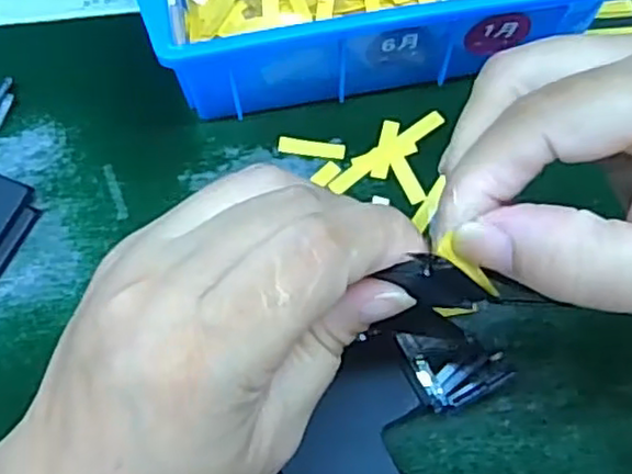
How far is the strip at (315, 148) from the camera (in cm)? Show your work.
Edge pixels: (277, 145), (345, 153)
Real size ≈ 3.1 cm
Size in pixels = √((345 - 277)² + (153 - 145)²) = 68 px
Focal length ≈ 710 px
Distance = focal length × real size / size in pixels = 710 × 3.1 / 68 = 32.4 cm
